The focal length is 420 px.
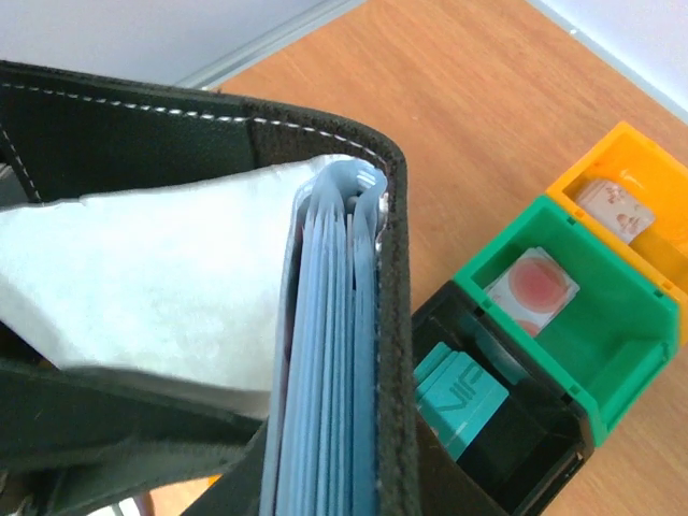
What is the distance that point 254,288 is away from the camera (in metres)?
0.128

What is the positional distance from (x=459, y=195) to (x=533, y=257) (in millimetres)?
108

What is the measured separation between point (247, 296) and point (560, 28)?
0.612m

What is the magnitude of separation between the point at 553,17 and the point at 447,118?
234 millimetres

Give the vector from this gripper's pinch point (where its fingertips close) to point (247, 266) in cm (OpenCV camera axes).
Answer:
(-2.9, -3.0, 3.4)

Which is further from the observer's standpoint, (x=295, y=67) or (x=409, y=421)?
(x=295, y=67)

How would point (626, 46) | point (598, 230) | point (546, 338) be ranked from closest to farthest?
point (598, 230) < point (546, 338) < point (626, 46)

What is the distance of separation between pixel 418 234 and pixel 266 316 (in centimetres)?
33.9

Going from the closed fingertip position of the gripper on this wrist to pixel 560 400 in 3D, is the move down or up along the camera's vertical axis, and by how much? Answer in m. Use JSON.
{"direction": "down", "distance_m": 0.076}

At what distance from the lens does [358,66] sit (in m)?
0.531

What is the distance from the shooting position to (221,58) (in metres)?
0.566

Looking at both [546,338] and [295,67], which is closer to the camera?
[546,338]

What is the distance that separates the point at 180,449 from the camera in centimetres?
9.9

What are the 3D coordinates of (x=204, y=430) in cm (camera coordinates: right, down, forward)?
(-3.1, 4.0, 9.7)

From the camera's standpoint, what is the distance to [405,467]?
5.7 cm

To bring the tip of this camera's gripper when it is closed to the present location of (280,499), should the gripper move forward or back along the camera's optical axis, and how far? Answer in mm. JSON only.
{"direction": "back", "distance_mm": 43}

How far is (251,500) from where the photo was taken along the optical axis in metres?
0.052

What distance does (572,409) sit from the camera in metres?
0.312

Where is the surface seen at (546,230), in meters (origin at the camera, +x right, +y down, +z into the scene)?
(0.189, -0.022, 0.387)

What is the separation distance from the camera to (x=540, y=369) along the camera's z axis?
1.058ft

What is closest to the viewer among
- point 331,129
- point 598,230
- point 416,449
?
point 416,449

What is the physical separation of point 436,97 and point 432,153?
3.19 inches

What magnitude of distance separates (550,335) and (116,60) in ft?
1.862

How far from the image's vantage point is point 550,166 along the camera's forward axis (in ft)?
1.565

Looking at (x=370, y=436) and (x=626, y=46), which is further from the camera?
(x=626, y=46)

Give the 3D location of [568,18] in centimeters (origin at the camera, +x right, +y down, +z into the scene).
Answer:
(30.6, -31.8, 56.3)

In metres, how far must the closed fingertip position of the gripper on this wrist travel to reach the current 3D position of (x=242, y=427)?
0.026
